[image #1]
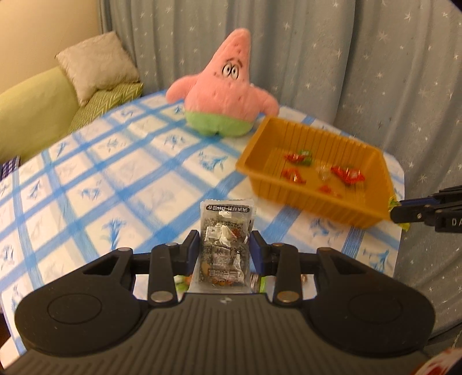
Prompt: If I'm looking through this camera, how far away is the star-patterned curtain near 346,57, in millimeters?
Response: 451 mm

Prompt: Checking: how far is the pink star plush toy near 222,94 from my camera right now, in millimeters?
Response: 401 mm

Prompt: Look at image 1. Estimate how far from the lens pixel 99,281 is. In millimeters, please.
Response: 60 mm

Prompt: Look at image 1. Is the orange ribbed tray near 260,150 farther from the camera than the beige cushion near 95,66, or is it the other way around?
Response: the beige cushion

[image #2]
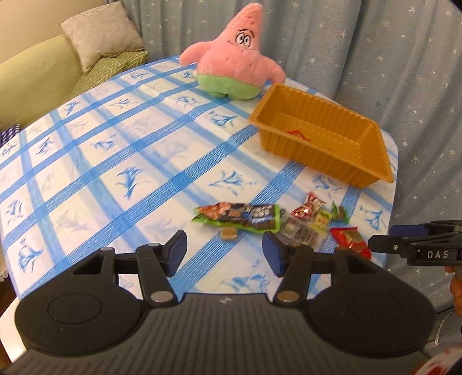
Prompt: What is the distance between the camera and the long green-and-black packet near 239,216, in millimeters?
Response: 271 mm

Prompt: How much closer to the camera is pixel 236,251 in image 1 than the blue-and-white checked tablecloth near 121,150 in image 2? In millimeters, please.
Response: 219 mm

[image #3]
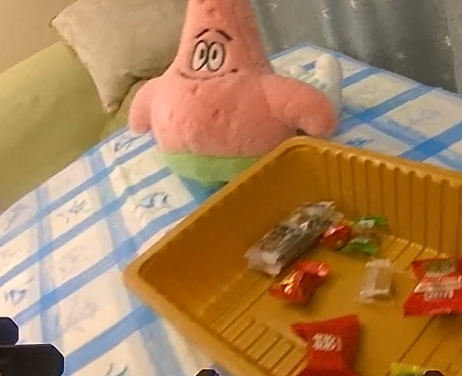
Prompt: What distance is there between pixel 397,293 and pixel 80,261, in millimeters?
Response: 386 mm

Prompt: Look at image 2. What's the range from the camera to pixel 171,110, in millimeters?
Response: 454 mm

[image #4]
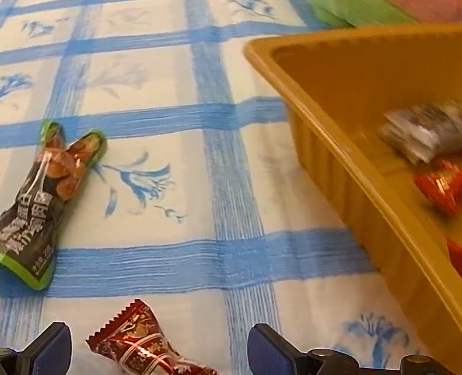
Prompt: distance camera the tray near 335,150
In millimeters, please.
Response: 172 mm

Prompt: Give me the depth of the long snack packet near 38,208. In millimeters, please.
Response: 210 mm

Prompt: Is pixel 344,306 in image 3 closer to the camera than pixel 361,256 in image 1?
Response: no

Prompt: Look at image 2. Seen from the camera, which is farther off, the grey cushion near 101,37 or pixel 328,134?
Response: the grey cushion near 101,37

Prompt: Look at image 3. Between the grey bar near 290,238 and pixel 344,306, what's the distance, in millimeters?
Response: 77 mm

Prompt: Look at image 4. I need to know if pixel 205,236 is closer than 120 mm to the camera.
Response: no

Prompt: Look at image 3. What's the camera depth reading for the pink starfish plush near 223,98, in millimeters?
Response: 467 mm

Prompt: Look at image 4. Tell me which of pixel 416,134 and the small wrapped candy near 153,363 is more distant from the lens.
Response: pixel 416,134

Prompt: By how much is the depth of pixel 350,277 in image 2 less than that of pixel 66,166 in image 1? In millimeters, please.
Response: 342 mm

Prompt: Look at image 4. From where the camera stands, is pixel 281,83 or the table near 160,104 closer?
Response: pixel 281,83

